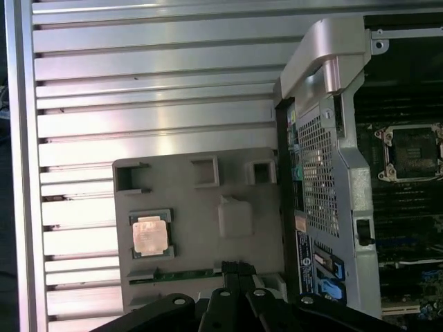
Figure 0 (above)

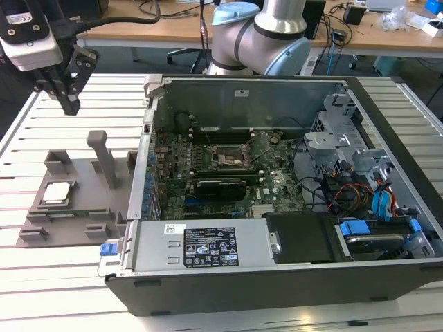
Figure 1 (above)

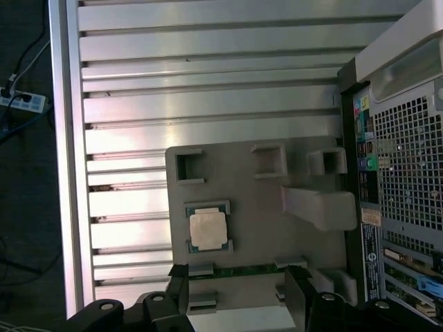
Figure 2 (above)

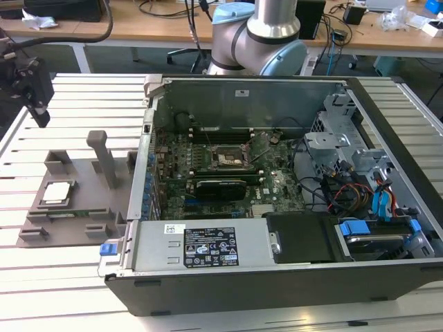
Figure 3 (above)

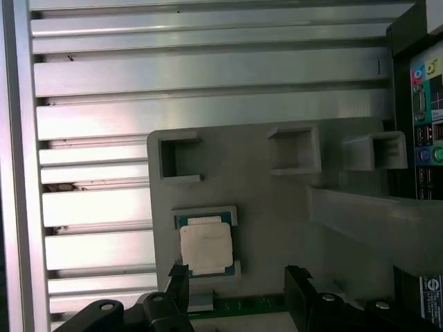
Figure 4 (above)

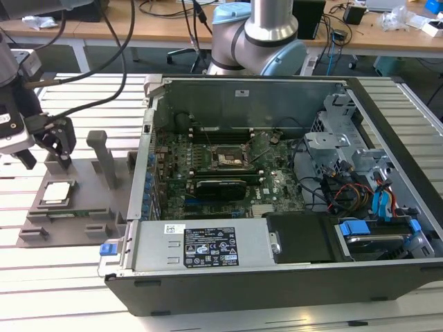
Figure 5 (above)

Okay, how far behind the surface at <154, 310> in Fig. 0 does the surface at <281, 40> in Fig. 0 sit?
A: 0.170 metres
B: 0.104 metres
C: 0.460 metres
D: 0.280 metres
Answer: D
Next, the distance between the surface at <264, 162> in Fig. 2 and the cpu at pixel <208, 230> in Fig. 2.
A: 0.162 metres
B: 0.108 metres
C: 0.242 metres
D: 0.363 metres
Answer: B
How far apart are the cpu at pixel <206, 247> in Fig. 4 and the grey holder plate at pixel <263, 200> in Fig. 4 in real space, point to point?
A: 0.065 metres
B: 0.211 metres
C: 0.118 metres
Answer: A
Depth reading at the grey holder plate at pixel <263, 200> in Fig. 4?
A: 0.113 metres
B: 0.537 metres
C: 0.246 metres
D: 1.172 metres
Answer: C
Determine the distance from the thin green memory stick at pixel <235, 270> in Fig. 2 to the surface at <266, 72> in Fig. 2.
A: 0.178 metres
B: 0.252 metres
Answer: B
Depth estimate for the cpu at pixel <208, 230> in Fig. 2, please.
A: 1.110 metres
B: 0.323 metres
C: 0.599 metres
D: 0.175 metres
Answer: B
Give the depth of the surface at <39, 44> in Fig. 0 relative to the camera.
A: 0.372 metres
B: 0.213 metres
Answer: A
